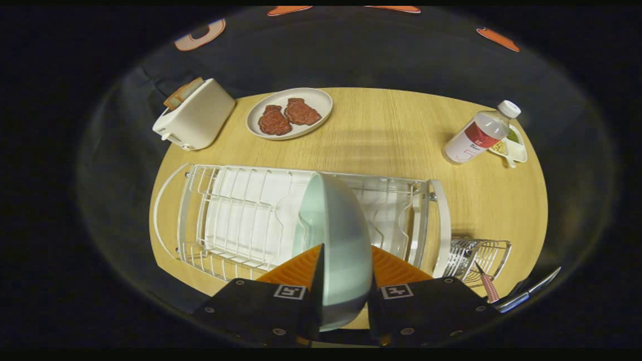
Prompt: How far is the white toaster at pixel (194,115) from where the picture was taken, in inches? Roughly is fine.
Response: Maybe 12 inches.

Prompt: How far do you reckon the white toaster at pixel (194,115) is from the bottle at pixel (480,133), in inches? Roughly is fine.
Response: They're about 21 inches apart.

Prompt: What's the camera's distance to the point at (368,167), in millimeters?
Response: The point at (368,167) sits about 310 millimeters away.

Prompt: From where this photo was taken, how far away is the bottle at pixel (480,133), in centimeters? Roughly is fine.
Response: The depth is 18 centimeters.

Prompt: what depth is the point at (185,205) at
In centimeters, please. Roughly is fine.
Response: The point at (185,205) sits about 29 centimeters away.

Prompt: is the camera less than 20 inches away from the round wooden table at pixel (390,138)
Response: yes

